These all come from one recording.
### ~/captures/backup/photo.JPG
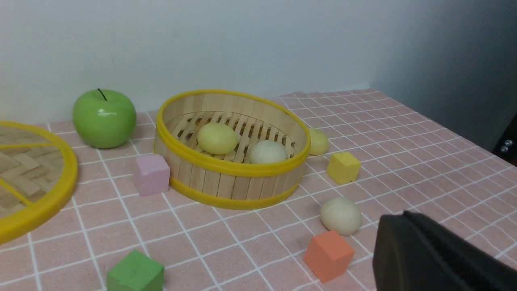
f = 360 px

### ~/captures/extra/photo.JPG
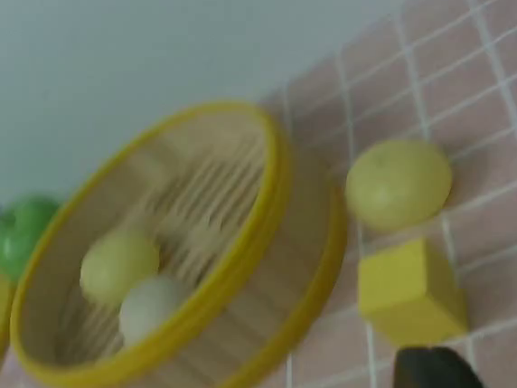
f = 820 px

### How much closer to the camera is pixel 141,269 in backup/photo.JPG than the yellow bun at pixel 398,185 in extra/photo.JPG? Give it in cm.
12.0 centimetres

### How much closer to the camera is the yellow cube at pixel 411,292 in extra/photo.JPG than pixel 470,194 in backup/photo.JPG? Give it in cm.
25.8 centimetres

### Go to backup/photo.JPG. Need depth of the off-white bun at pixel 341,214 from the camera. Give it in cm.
44.5 centimetres

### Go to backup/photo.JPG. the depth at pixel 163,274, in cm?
31.8 centimetres

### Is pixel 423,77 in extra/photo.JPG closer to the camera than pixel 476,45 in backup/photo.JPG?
yes

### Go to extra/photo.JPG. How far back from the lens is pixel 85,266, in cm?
51.4 centimetres

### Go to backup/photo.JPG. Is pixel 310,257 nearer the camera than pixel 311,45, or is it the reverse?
pixel 310,257

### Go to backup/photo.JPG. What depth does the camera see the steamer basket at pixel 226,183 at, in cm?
43.6 centimetres

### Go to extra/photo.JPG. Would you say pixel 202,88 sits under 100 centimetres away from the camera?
yes

